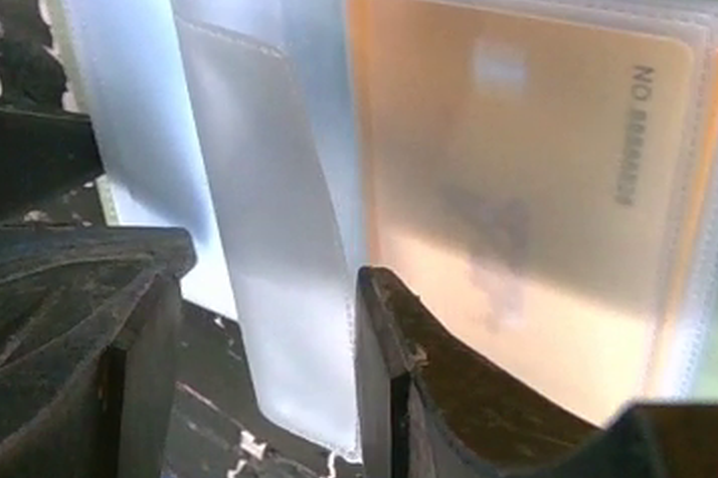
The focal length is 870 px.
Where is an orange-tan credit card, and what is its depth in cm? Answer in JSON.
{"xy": [527, 149], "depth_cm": 14.0}
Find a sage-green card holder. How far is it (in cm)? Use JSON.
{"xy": [350, 73], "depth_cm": 15.0}
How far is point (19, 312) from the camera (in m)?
0.160
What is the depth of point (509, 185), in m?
0.146
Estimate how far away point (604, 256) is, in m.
0.144
